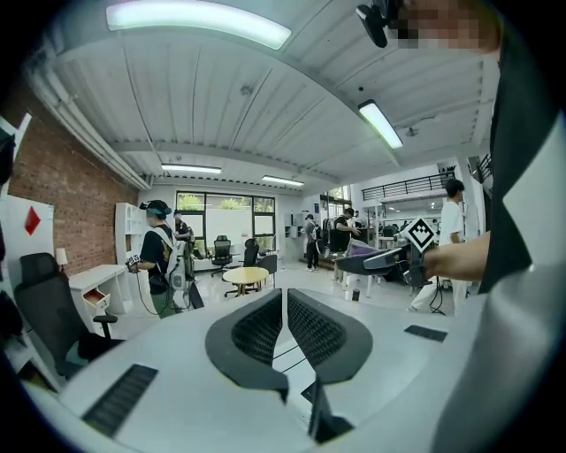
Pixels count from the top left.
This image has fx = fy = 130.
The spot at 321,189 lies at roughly 5.04 m from the camera.
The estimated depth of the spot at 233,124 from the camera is 1.78 m.
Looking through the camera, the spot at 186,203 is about 3.86 m away.
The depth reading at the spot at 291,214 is 5.21 m.
